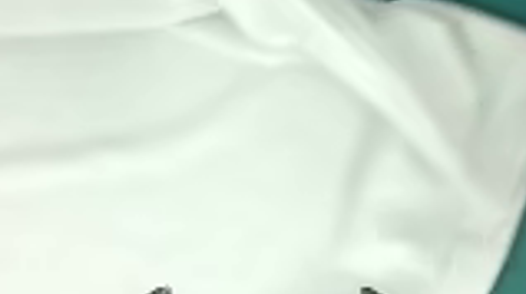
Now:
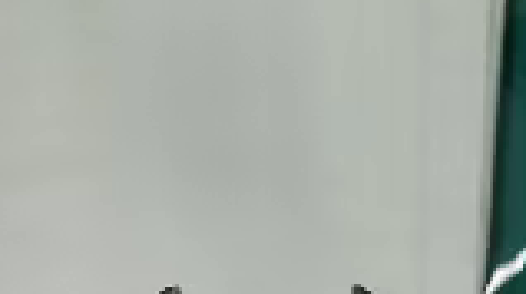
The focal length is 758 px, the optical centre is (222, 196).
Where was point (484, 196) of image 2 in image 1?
out of view
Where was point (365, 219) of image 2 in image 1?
out of view
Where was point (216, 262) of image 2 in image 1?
out of view
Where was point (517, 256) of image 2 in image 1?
out of view
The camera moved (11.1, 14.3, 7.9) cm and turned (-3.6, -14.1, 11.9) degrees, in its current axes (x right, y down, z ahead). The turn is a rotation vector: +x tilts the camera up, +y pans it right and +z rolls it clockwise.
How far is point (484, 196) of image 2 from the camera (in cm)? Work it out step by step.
Match in image 1: out of view, so can't triangulate
Depth ≈ 29.0 cm
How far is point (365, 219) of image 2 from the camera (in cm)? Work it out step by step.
Match in image 1: out of view, so can't triangulate
Depth ≈ 30.6 cm
